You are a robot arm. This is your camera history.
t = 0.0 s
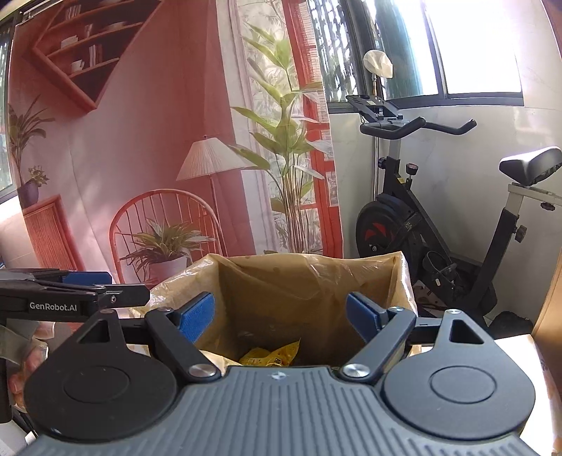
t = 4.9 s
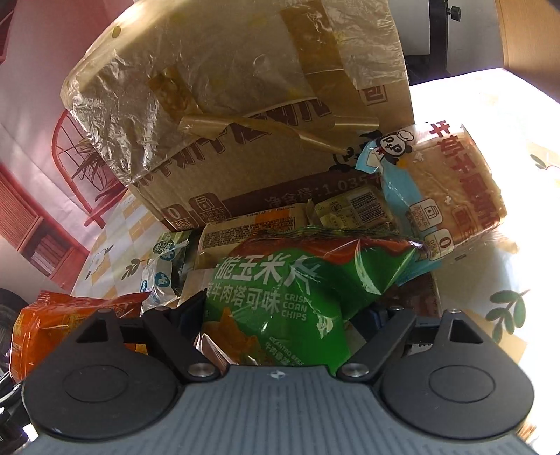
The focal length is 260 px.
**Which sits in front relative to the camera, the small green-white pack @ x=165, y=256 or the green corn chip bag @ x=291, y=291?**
the green corn chip bag

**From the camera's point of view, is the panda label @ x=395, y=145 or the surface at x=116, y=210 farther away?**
the surface at x=116, y=210

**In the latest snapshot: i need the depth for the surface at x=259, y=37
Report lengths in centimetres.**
13.4 centimeters

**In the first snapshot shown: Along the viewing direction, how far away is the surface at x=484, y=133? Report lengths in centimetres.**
75.4 centimeters

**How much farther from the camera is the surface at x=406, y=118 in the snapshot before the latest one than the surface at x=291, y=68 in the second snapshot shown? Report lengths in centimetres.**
94.6 centimeters

